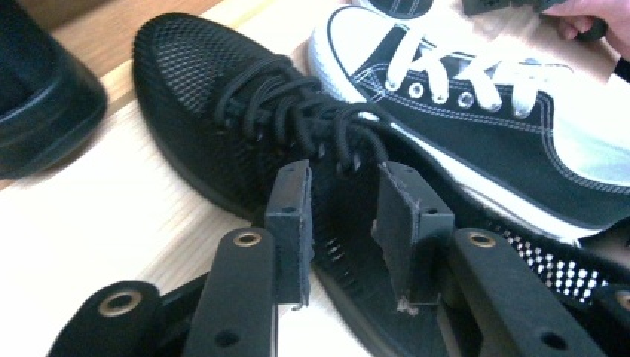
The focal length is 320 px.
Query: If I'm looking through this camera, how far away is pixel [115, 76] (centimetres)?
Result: 22.2 cm.
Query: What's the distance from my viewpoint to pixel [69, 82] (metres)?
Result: 0.172 m.
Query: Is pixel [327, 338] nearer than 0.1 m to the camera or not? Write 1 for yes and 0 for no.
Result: 0
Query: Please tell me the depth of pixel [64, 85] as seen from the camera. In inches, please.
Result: 6.7 in.
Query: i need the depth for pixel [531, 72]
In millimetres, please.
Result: 189 mm.
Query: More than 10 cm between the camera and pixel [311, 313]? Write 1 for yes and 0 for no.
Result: 1
